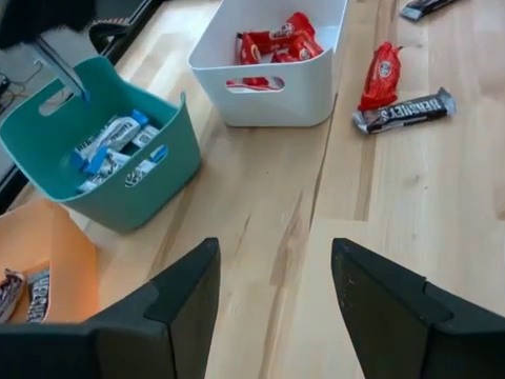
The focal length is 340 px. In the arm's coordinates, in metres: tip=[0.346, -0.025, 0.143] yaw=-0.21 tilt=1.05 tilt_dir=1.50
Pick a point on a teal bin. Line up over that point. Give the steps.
Teal bin: pixel (40, 138)
Spot straight below the gripper: (315, 363)
Offset right in the image ≈ -0.281 m
Offset up in the image ≈ 0.243 m
Image right, in the arm's axes = (cos(yaw), sin(yaw)) = (cos(-0.21), sin(-0.21)) = (0.978, -0.208)
Image up, in the arm's axes = (-sin(yaw), cos(yaw)) = (0.208, 0.978)
Move = offset right * image right + offset up * image up = -0.281 * (0.978, -0.208) + 0.243 * (0.208, 0.978) = (-0.224, 0.296) m
New position = tip + move = (0.346, -0.025) + (-0.224, 0.296) = (0.122, 0.271) m
Distance to move = sqrt((-0.224)^2 + 0.296^2) = 0.371 m
Lined up before the move (within 0.02 m)? 0.371 >= 0.02, so no
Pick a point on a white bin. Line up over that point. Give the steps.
White bin: pixel (298, 105)
Spot straight below the gripper: (315, 363)
Offset right in the image ≈ 0.014 m, ignoring height (the point only appears left of the landing spot because of the viewpoint)
Offset up in the image ≈ 0.212 m
Image right, in the arm's axes = (cos(yaw), sin(yaw)) = (cos(-0.21), sin(-0.21)) = (0.978, -0.208)
Image up, in the arm's axes = (-sin(yaw), cos(yaw)) = (0.208, 0.978)
Move = offset right * image right + offset up * image up = 0.014 * (0.978, -0.208) + 0.212 * (0.208, 0.978) = (0.058, 0.204) m
New position = tip + move = (0.346, -0.025) + (0.058, 0.204) = (0.404, 0.179) m
Distance to move = sqrt(0.058^2 + 0.204^2) = 0.212 m
Lined up before the move (within 0.02 m)? 0.212 >= 0.02, so no
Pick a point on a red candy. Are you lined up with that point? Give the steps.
Red candy: pixel (380, 96)
Spot straight below the gripper: (315, 363)
Offset right in the image ≈ 0.092 m
Offset up in the image ≈ 0.221 m
Image right, in the arm's axes = (cos(yaw), sin(yaw)) = (cos(-0.21), sin(-0.21)) = (0.978, -0.208)
Image up, in the arm's axes = (-sin(yaw), cos(yaw)) = (0.208, 0.978)
Move = offset right * image right + offset up * image up = 0.092 * (0.978, -0.208) + 0.221 * (0.208, 0.978) = (0.136, 0.197) m
New position = tip + move = (0.346, -0.025) + (0.136, 0.197) = (0.482, 0.172) m
Distance to move = sqrt(0.136^2 + 0.197^2) = 0.239 m
Lined up (within 0.02 m)? 0.239 >= 0.02, so no
